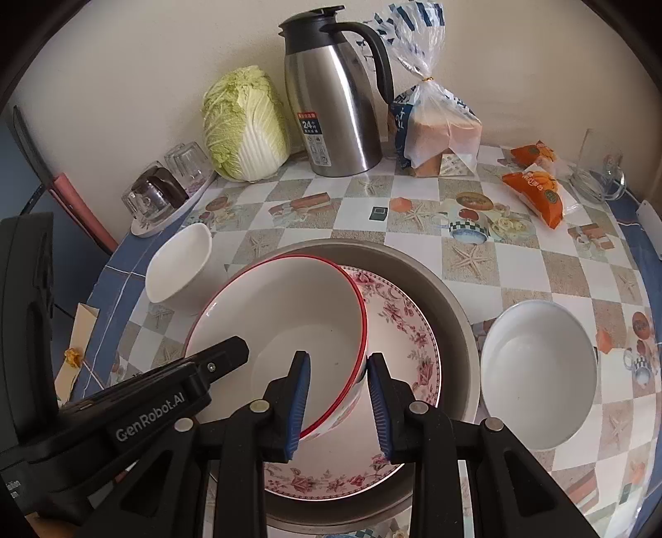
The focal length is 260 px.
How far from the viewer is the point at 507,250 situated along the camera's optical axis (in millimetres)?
237

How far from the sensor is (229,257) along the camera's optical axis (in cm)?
32.6

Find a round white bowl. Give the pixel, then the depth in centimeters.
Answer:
(538,373), 15.7 centimeters

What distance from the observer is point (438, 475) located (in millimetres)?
48

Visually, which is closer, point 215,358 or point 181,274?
point 215,358

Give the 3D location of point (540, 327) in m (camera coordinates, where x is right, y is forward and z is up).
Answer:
(0.166, 0.155, -0.029)

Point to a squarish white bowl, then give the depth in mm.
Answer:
(178, 265), 306 mm

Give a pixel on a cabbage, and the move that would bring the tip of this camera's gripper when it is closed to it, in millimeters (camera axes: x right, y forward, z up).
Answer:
[244, 124], offset (-135, 169, 283)

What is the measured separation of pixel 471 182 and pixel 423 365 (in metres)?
0.289

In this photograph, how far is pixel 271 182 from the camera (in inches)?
16.04

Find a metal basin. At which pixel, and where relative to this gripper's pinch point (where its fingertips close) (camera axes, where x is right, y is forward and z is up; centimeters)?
[447,298], offset (7.9, 4.0, 3.2)

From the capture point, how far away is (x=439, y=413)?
0.073 m

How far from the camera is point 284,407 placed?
82 mm

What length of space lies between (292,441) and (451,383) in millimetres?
112

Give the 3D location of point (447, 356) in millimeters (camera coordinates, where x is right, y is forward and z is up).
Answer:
(74, 151, -43)

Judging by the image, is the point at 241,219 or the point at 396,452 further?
the point at 241,219

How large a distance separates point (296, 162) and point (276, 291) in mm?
359

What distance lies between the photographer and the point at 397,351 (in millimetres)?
182

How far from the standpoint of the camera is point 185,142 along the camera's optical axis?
500 mm

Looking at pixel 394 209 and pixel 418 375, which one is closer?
pixel 418 375

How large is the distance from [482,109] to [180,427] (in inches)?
21.31

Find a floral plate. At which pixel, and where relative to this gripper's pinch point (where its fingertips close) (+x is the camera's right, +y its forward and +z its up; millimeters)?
(397, 331), offset (46, 56, 7)
